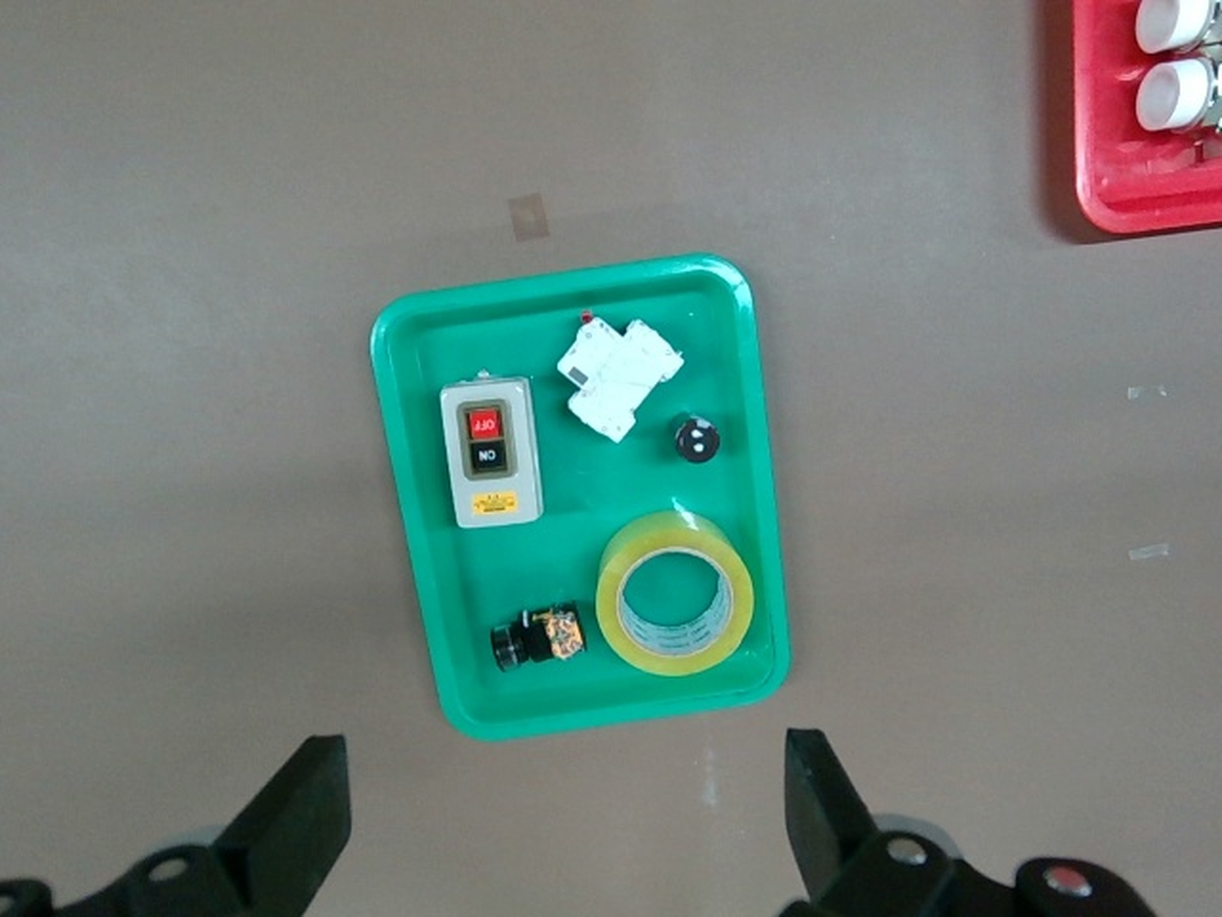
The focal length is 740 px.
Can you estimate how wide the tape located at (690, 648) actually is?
11.0 centimetres
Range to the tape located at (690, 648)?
Close to 53.4 centimetres.
